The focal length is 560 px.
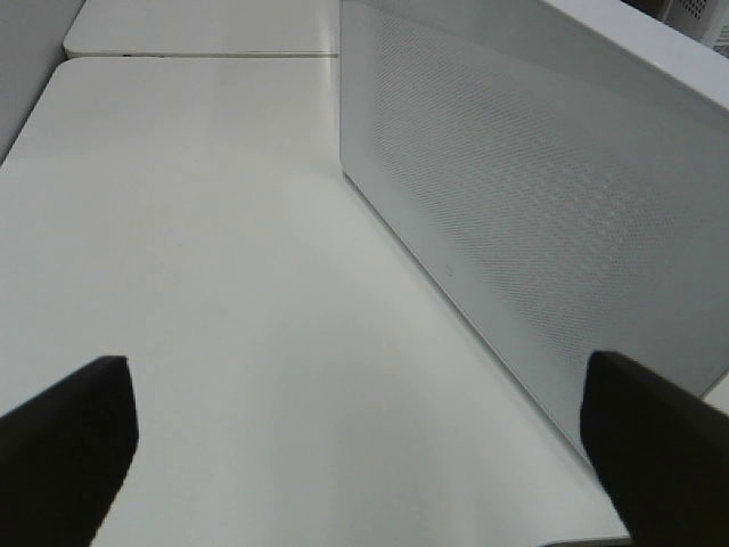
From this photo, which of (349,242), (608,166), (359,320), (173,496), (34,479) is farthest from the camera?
(349,242)

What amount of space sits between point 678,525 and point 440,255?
0.34m

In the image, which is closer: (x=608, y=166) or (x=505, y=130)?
(x=608, y=166)

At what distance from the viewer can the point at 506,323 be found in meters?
0.38

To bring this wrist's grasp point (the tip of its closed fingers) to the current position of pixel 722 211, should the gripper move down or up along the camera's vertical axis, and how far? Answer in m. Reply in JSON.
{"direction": "up", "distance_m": 0.046}

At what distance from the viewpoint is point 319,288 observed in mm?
454

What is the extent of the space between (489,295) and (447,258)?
49 mm

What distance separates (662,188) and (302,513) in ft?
0.88

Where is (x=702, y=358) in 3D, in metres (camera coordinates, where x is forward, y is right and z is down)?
(0.248, 0.148, 0.048)

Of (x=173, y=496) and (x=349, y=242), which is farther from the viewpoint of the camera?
(x=349, y=242)

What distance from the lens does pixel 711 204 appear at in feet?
0.72

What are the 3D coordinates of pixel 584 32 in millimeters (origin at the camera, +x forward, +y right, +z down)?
(241, 94, -92)

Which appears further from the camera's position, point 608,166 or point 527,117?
point 527,117

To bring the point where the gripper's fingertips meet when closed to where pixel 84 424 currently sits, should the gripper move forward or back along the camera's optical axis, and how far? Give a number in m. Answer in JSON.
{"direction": "back", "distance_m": 0.021}

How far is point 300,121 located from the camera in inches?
23.73

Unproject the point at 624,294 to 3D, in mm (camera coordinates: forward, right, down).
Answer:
(275, 127, 22)

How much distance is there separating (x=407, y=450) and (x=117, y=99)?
0.50 m

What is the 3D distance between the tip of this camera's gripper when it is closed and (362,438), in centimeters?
26.9

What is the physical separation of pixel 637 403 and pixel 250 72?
637mm

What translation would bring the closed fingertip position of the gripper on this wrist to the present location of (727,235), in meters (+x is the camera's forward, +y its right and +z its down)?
(0.096, 0.139, -0.037)

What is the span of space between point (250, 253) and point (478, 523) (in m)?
0.27

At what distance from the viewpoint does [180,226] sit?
501 mm

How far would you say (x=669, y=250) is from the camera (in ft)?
0.80

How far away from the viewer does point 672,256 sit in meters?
0.24

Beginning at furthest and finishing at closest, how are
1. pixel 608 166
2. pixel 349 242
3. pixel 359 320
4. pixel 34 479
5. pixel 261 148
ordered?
1. pixel 261 148
2. pixel 349 242
3. pixel 359 320
4. pixel 608 166
5. pixel 34 479

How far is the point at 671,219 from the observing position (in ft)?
0.78

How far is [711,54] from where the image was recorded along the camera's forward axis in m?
0.22
